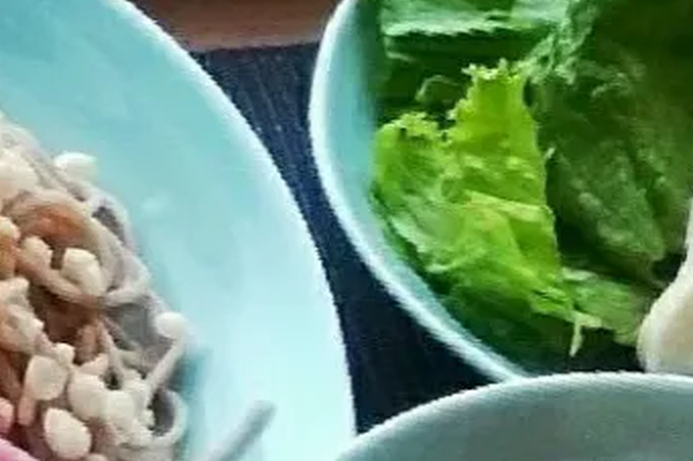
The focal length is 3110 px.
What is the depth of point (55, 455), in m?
0.462
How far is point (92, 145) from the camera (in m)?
0.504
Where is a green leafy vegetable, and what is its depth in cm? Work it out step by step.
Position in the image: (492, 222)
Edge pixels: (413, 112), (582, 350)
Size in the image = √((582 − 413)² + (350 − 112)²) = 292 px
Real size ≈ 4.8 cm
Distance from the camera = focal length × real size ÷ size in the image = 3110 × 4.8 ÷ 292 = 51.1 cm
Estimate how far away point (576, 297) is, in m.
0.505
